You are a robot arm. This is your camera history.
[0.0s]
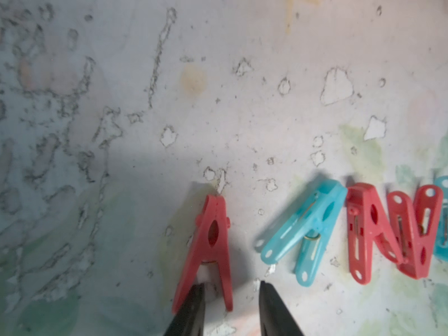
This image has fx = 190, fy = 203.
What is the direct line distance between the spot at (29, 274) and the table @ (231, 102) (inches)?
4.5 inches.
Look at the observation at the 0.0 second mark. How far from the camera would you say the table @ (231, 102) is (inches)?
3.7 inches.
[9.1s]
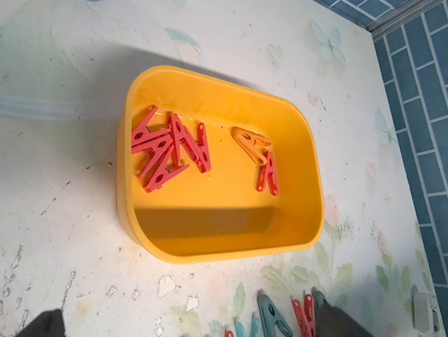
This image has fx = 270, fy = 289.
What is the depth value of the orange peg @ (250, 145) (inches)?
14.4 inches.
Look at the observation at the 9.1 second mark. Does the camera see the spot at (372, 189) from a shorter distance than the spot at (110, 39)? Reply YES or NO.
NO.
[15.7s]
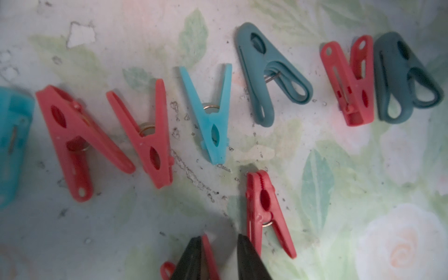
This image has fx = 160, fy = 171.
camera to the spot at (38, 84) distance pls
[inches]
3.4 inches.
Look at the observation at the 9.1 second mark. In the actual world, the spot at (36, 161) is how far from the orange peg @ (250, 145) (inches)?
9.7 inches.
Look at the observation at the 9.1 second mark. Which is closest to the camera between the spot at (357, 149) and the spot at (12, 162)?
The spot at (12, 162).
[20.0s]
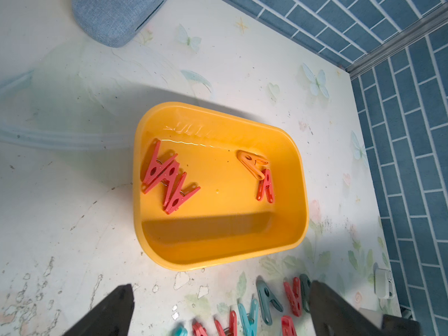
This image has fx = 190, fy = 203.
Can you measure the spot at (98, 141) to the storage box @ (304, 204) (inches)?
11.4 inches.
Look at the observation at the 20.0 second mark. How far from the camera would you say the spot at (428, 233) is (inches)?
20.3 inches.
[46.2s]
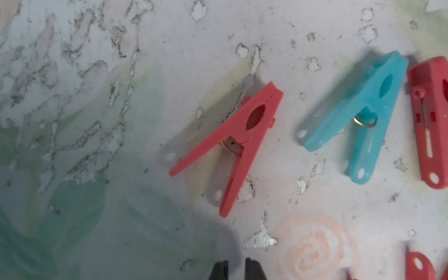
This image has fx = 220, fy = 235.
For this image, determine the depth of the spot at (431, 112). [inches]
3.8 inches.
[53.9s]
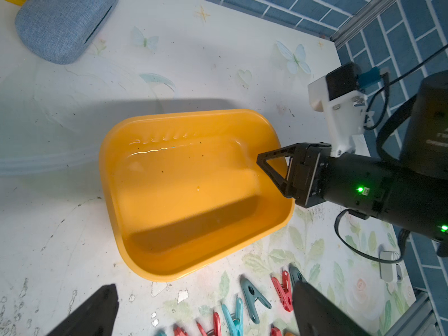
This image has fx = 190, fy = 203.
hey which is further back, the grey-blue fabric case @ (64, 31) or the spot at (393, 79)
The spot at (393, 79).
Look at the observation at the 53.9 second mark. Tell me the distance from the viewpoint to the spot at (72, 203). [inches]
7.9 inches.
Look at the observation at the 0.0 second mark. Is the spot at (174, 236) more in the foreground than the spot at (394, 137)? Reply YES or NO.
YES.
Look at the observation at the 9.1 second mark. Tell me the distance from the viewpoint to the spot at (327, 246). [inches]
17.6 inches.
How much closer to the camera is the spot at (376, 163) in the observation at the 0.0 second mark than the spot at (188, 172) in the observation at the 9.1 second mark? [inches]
7.8 inches.
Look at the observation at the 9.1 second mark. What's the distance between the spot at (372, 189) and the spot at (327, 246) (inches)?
7.7 inches.
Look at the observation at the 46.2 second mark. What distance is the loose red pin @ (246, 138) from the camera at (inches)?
3.6 inches.
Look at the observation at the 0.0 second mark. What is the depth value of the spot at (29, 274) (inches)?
3.3 inches.
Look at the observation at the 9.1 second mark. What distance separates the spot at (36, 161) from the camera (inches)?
8.6 inches.
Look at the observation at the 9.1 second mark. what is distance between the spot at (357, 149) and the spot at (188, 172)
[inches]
15.8 inches.
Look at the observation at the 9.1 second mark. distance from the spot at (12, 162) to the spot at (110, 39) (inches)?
6.1 inches.
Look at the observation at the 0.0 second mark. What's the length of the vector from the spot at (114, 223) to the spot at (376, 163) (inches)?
5.9 inches.
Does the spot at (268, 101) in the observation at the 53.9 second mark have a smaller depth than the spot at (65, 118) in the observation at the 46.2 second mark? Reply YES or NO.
NO.
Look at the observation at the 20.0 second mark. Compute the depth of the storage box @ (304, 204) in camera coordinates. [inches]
11.4 inches.
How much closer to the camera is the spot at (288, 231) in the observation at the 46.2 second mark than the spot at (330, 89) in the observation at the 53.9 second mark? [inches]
4.3 inches.
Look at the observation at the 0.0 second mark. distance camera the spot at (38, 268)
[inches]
3.3 inches.
